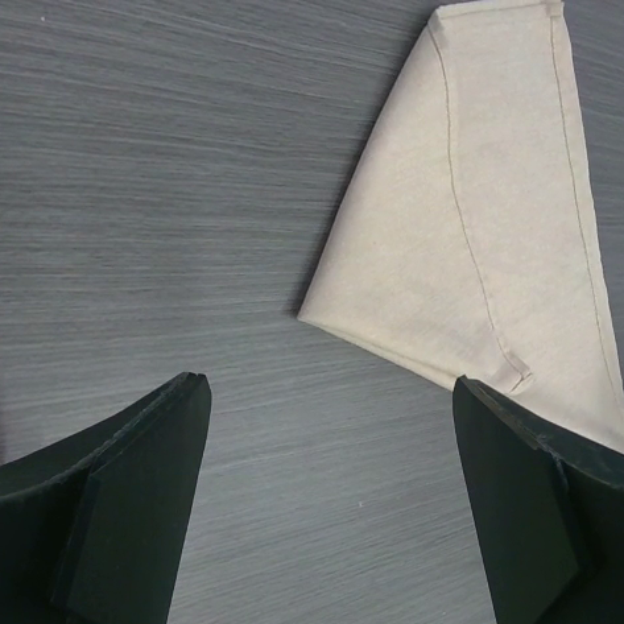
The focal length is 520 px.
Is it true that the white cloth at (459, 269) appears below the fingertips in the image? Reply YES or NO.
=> NO.
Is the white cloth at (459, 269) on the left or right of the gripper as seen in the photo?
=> Right.
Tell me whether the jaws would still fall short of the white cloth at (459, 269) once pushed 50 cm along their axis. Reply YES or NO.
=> NO.
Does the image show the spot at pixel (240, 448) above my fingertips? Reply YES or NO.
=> NO.
